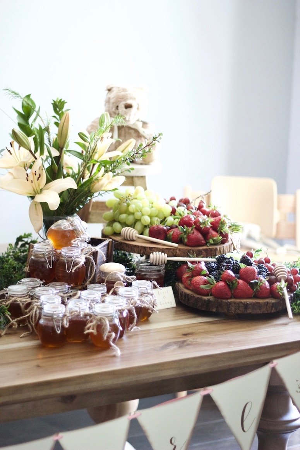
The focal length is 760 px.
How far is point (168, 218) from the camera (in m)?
1.60
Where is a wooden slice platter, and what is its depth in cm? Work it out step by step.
Location: (173, 250)
Endpoints: (107, 237), (238, 248)
Size in pixels = sqrt((238 - 107)^2 + (248 - 237)^2) = 131 px
Physical size: about 26.3 cm
Depth = focal length * physical size / size in pixels = 760 * 26.3 / 131 = 152.6 cm
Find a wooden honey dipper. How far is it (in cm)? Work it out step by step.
Location: (165, 258)
Endpoints: (149, 257), (215, 260)
Size in pixels = sqrt((215 - 149)^2 + (260 - 257)^2) = 66 px
Physical size: about 13.0 cm
Depth = focal length * physical size / size in pixels = 760 * 13.0 / 66 = 149.7 cm
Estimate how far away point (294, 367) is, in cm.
133.0
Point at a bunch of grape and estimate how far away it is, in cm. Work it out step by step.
Location: (135, 210)
Endpoints: (103, 216), (168, 204)
Size in pixels = sqrt((168 - 103)^2 + (216 - 204)^2) = 66 px
Physical size: about 14.2 cm
Depth = focal length * physical size / size in pixels = 760 * 14.2 / 66 = 163.5 cm
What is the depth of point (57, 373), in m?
1.21
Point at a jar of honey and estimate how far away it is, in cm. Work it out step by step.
Location: (52, 325)
Endpoints: (51, 347), (52, 303)
Size in pixels = sqrt((52 - 51)^2 + (347 - 303)^2) = 44 px
Physical size: about 7.3 cm
Depth = focal length * physical size / size in pixels = 760 * 7.3 / 44 = 126.1 cm
